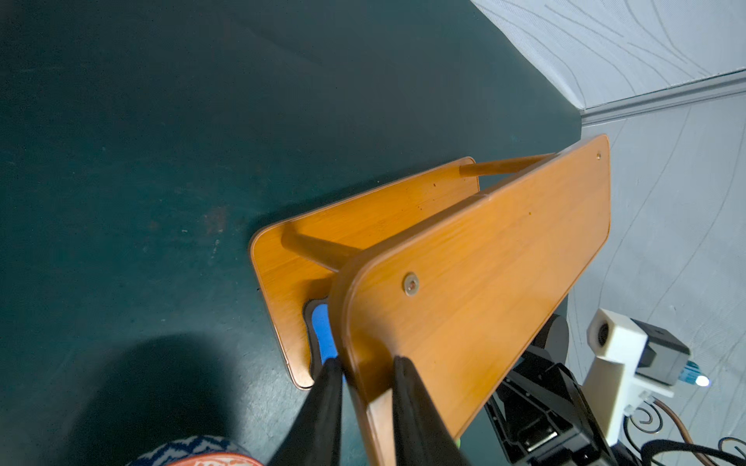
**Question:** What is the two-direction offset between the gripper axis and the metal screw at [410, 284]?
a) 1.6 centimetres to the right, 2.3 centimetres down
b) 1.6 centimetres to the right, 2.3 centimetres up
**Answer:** b

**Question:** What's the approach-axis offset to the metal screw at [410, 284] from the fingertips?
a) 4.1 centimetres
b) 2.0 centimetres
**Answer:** b

